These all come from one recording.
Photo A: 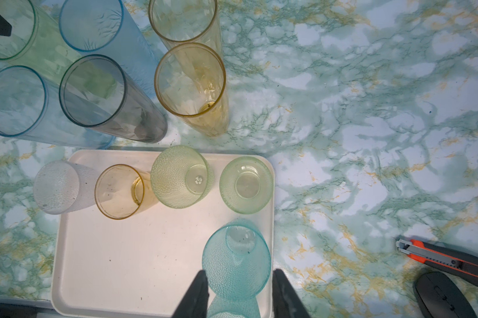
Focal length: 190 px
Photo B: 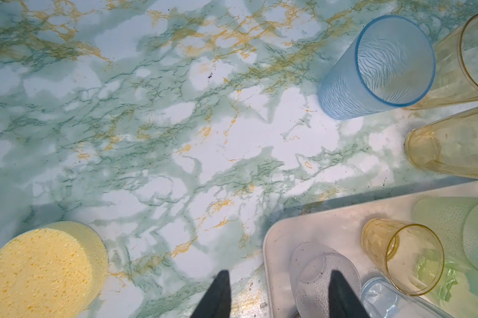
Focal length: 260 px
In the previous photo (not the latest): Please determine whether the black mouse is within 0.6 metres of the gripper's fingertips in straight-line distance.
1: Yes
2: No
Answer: 1
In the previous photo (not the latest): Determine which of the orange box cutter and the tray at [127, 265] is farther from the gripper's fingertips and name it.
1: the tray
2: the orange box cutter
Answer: 2
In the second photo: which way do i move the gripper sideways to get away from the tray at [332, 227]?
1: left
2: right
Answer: 1
